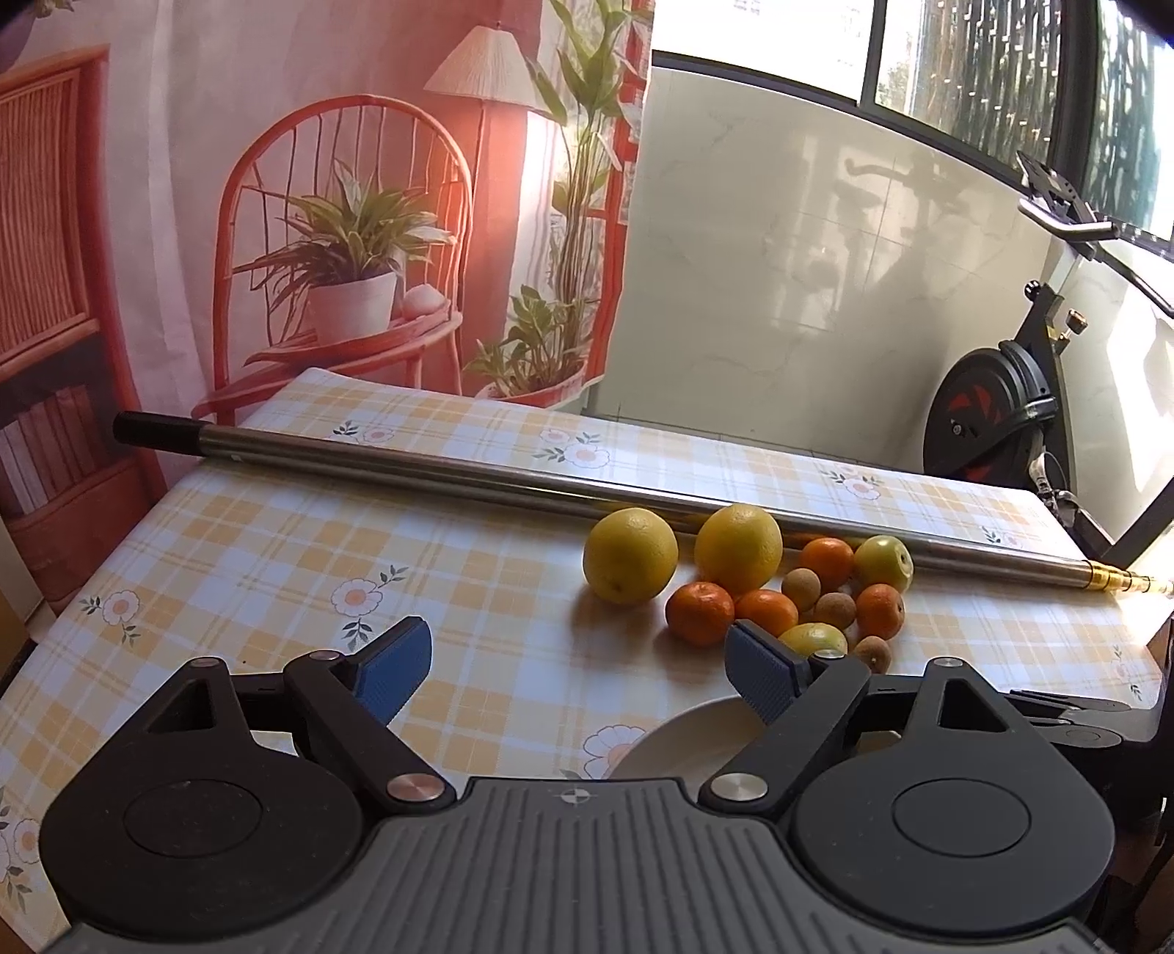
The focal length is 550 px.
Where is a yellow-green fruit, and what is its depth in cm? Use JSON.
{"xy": [629, 555], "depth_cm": 30.1}
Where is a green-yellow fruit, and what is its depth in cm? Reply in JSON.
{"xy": [882, 558], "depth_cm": 33.2}
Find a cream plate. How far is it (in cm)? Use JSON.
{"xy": [698, 740], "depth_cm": 23.7}
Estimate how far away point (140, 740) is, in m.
0.057
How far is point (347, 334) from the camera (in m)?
0.670
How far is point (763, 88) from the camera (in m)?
1.007
